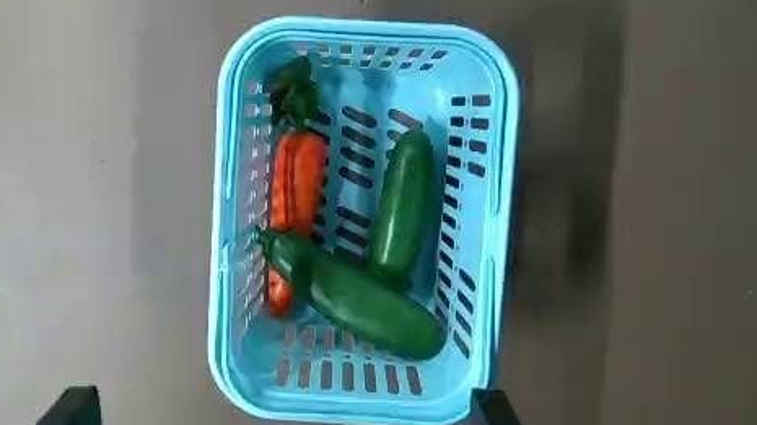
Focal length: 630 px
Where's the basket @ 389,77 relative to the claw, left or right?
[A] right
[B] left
A
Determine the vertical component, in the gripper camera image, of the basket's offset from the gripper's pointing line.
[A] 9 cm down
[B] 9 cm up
B
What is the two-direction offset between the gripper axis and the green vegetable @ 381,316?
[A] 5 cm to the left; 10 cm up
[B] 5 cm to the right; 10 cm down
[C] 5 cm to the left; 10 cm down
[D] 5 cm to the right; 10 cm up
B
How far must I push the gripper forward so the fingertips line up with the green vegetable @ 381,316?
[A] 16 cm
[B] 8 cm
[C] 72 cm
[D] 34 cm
D
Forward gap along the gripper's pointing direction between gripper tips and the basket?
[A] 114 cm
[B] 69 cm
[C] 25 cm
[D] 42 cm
D
